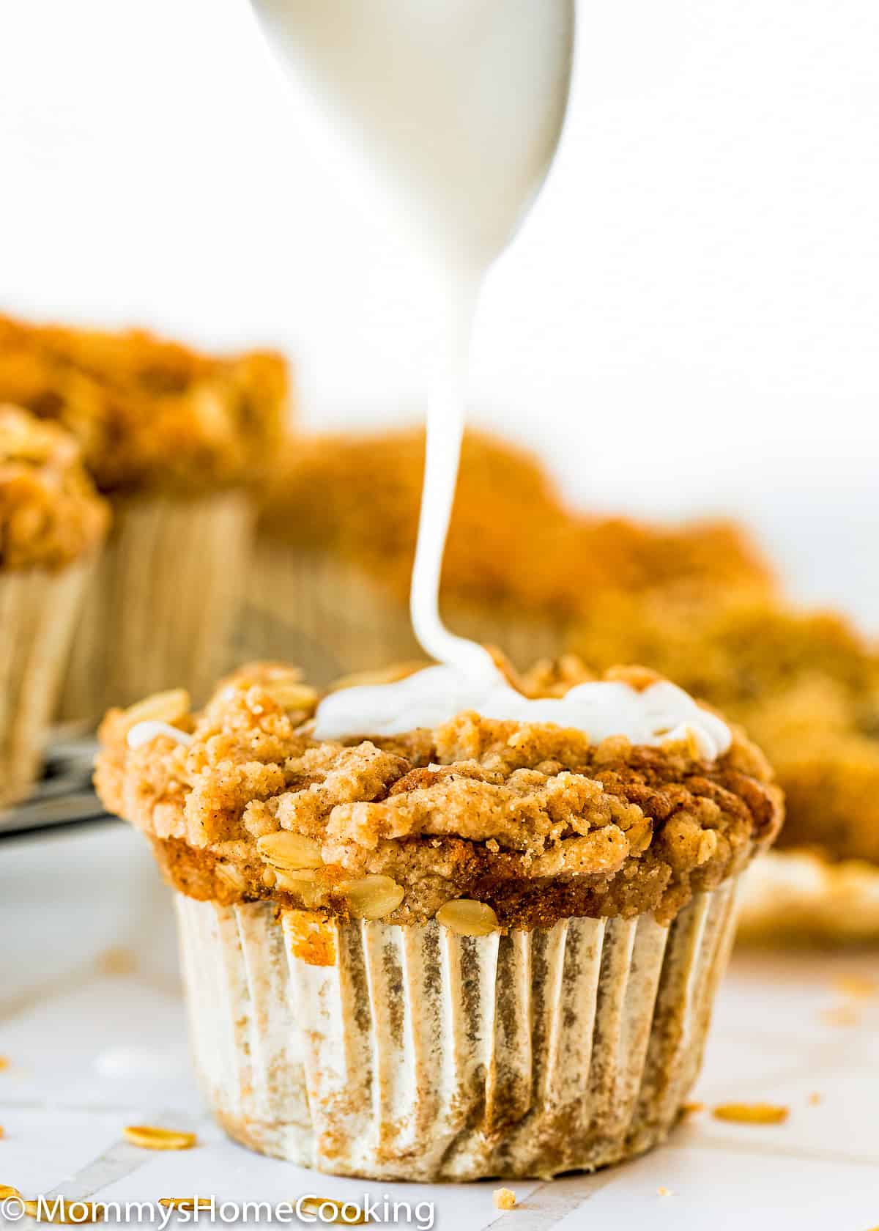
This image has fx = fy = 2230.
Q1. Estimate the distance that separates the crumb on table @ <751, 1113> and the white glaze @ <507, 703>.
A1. 2.4 inches

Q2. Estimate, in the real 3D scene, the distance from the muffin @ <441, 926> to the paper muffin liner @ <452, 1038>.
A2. Looks like 0.5 inches.

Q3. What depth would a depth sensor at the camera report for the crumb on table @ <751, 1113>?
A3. Looks like 10.7 inches.

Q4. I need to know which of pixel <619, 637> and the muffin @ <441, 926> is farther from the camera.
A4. Probably pixel <619, 637>.

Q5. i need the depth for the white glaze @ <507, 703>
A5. Roughly 10.1 inches.

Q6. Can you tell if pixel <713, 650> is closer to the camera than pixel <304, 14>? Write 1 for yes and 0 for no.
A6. 0

